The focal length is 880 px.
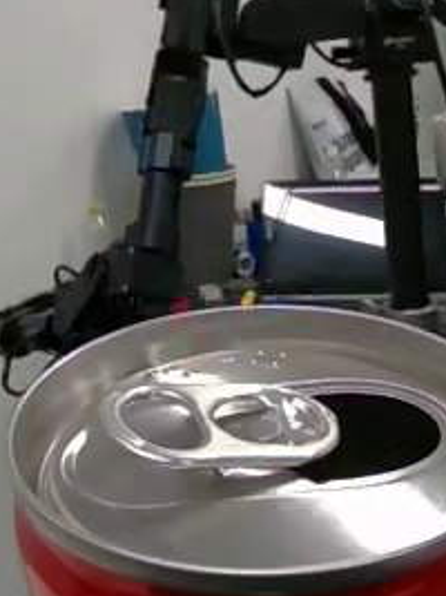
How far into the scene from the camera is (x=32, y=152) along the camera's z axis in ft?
5.323

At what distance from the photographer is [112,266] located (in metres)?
0.620

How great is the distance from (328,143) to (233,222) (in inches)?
26.77

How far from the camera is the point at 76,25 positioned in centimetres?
167.8

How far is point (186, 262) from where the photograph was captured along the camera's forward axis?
175.8 cm

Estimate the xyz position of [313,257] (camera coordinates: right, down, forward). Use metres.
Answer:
(0.175, -0.077, 1.687)

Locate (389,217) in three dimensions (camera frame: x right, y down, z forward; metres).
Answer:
(0.130, -0.062, 0.679)

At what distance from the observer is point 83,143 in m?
1.728

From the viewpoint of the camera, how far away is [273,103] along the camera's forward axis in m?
2.297

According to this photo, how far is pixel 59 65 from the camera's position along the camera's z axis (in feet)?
5.419

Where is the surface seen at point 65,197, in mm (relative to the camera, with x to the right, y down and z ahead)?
(-300, -193, 1704)

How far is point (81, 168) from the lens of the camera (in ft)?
5.672

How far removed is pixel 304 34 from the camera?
62.4 cm
